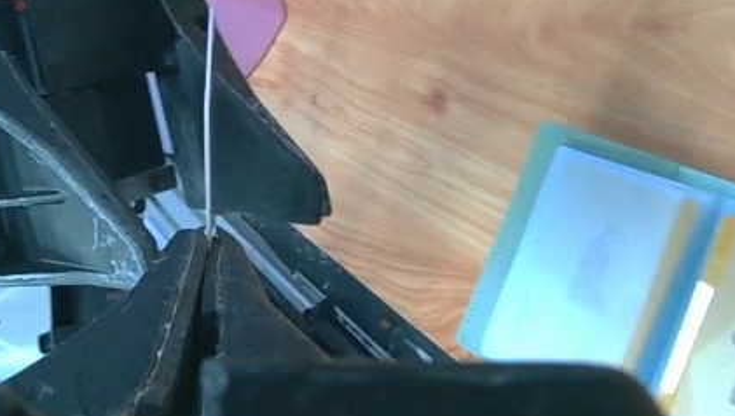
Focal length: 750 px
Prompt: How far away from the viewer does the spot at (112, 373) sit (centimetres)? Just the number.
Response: 7.7

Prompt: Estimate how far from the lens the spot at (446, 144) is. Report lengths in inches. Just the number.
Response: 16.0

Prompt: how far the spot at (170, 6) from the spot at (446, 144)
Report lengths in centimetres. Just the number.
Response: 20.0

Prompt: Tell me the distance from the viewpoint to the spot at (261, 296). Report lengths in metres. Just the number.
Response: 0.108

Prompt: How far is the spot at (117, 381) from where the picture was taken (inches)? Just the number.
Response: 2.9

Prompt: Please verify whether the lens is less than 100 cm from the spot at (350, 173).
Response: yes

